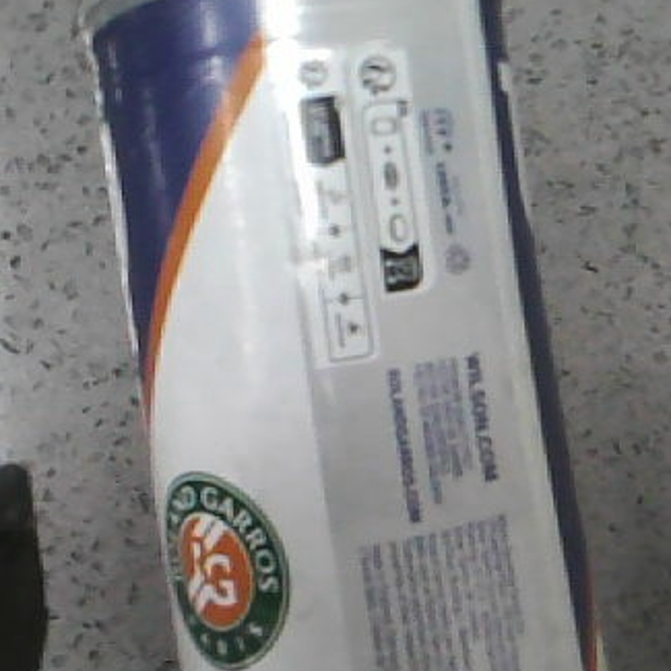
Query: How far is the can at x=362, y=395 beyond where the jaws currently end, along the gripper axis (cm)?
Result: 3.5
